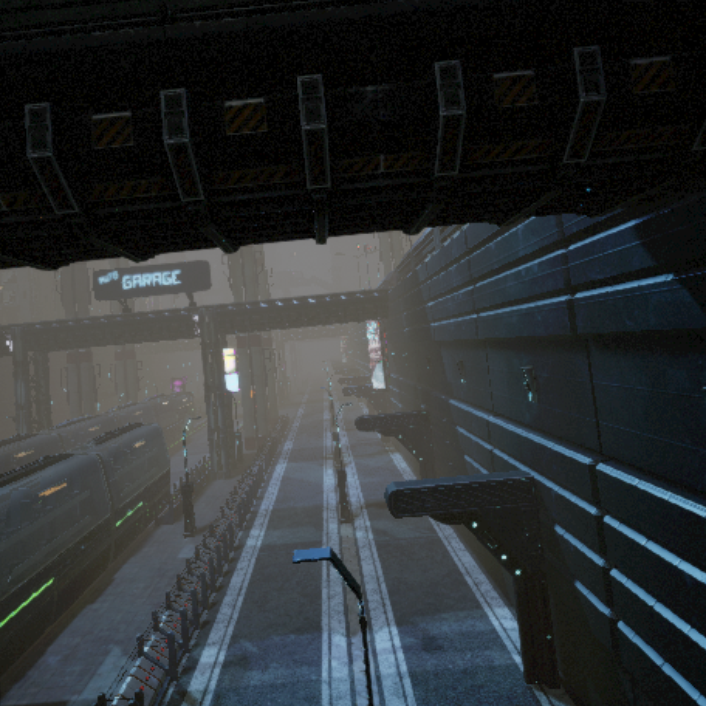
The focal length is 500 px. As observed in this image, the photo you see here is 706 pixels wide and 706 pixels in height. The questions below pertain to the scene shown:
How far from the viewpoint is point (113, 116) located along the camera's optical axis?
457 cm

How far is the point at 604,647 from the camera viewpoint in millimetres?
10959

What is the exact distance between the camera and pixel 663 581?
8.32 m

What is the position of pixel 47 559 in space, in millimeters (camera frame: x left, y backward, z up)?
(11153, -17846, -7465)

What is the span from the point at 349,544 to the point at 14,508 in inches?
509

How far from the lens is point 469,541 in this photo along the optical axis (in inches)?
821

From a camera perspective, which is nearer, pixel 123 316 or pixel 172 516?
pixel 172 516

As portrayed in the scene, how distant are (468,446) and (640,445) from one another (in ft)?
32.8

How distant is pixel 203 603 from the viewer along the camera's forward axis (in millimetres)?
17304

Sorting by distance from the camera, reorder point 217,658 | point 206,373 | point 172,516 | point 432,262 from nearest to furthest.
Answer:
1. point 217,658
2. point 432,262
3. point 172,516
4. point 206,373

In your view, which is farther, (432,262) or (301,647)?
(432,262)

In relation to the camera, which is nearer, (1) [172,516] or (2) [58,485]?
(2) [58,485]

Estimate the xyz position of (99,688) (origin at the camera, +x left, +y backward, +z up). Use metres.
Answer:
(6.87, -13.66, -8.98)

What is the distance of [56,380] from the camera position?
6117 centimetres

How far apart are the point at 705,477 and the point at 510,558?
658 centimetres

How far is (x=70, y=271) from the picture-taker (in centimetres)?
4311

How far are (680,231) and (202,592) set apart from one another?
17.2 metres

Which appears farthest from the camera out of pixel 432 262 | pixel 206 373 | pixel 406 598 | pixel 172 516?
pixel 206 373

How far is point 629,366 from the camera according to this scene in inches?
343

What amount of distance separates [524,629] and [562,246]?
9255 mm

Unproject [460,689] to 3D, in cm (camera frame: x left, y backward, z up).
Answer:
(-253, -1302, -808)

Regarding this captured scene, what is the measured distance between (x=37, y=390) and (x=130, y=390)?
19118 mm

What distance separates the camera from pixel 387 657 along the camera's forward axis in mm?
14392
